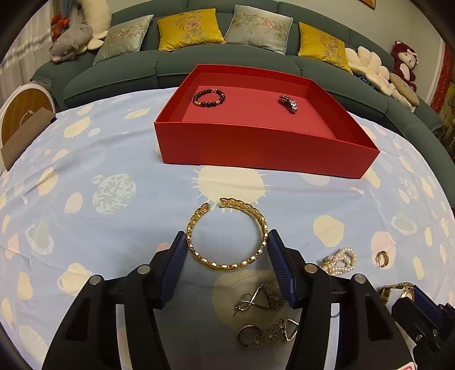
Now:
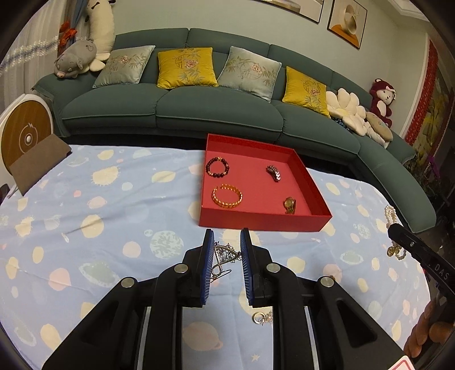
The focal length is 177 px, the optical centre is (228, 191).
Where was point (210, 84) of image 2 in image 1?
[217, 42]
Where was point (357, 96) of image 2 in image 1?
[379, 56]
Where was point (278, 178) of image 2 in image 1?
[294, 108]
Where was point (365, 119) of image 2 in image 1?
[389, 81]
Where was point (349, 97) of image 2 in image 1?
[370, 55]
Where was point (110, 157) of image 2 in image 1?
[88, 110]
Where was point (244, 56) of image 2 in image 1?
[250, 12]
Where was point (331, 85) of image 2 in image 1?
[349, 42]
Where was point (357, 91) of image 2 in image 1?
[378, 51]
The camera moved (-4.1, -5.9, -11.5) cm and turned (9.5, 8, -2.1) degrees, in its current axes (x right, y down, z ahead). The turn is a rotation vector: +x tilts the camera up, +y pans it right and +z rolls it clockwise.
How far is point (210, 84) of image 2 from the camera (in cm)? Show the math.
Match in image 1: (217, 42)
Lens distortion: too large to triangulate
Estimated depth ≈ 105.5 cm
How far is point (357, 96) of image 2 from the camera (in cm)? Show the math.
Match in image 1: (379, 56)
Lens distortion: too large to triangulate
Estimated depth ≈ 134.8 cm
